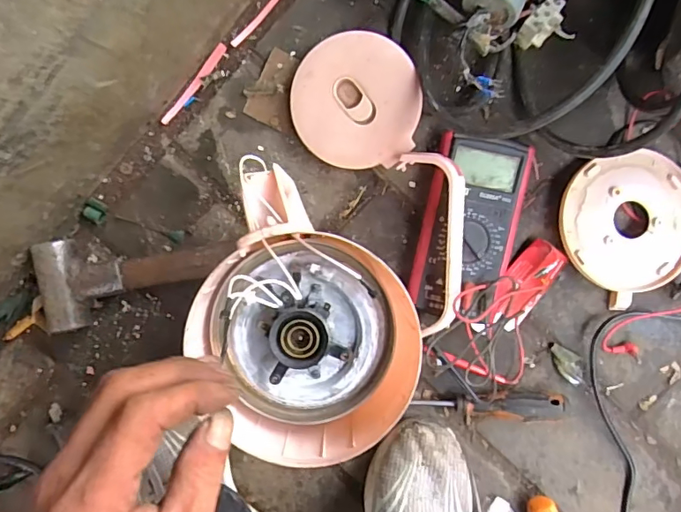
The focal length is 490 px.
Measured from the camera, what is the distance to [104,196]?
0.52m

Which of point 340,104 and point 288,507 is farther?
point 288,507

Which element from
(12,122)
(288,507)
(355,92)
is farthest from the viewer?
(288,507)

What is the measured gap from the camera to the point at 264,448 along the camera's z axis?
31.6cm

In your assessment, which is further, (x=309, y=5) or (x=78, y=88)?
(x=309, y=5)

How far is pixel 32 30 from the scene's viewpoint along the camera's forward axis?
1.070 ft

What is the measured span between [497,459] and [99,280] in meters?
0.46

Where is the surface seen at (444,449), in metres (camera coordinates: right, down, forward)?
(0.103, 0.192, 0.488)

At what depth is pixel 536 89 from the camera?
49.1cm

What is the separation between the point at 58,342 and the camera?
1.738 feet

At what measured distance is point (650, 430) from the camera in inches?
20.66

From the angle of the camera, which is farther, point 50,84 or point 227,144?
point 227,144

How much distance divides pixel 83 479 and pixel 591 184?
0.49 metres

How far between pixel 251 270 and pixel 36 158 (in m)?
0.22

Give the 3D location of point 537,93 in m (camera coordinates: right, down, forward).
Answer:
(0.196, -0.162, 0.490)

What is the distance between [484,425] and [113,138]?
47.5 centimetres

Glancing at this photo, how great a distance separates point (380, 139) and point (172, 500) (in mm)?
358

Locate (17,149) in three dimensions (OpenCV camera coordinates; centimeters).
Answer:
(-24.8, -8.2, 37.7)

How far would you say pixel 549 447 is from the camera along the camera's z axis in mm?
524

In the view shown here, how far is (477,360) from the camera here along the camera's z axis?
48.0 cm

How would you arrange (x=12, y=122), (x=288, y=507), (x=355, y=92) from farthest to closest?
1. (x=288, y=507)
2. (x=355, y=92)
3. (x=12, y=122)

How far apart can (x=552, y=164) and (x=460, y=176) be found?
12.8 cm

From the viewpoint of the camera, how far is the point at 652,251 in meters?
0.49
